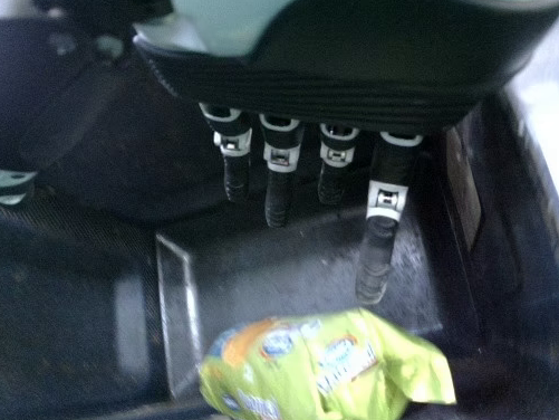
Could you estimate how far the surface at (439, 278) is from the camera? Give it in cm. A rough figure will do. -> Approximately 33 centimetres.
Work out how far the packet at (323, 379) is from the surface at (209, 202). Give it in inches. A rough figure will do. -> Approximately 10 inches.
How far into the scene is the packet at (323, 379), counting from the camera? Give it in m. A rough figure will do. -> Approximately 0.13 metres.
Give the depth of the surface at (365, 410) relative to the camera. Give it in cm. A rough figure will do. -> Approximately 13 centimetres.
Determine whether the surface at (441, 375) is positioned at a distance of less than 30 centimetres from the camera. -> Yes.
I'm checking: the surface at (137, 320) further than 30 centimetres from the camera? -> Yes.
